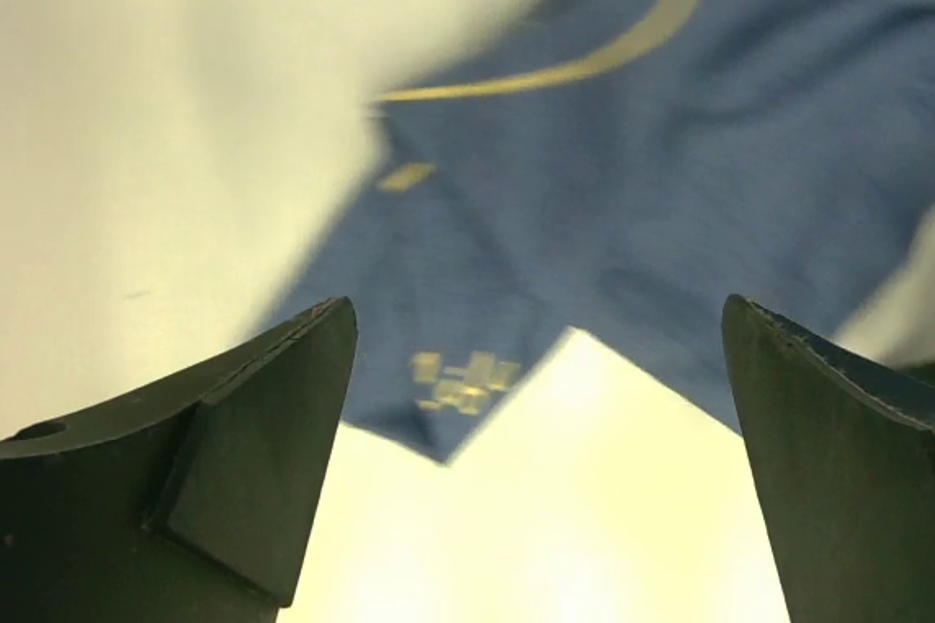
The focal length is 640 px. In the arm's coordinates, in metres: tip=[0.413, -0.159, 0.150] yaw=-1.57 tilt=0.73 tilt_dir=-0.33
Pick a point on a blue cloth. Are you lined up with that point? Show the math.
Blue cloth: pixel (826, 30)
Spot straight below the gripper: (454, 221)
Gap right in the picture ~ 0.174 m
Gap up in the picture ~ 0.083 m
Picture right, in the arm's axes = (cos(yaw), sin(yaw)) = (cos(-1.57), sin(-1.57)) = (0.001, -1.000)
Picture up, in the arm's axes = (-sin(yaw), cos(yaw)) = (1.000, 0.001)
Move = gap right * picture right + gap up * picture up = 0.174 * (0.001, -1.000) + 0.083 * (1.000, 0.001) = (0.083, -0.174) m
Target = tip + move = (0.413, -0.159) + (0.083, -0.174) = (0.496, -0.333) m
Distance to move = sqrt(0.083**2 + (-0.174)**2) = 0.193 m
Lined up (within 0.02 m)? 0.193 >= 0.02, so no
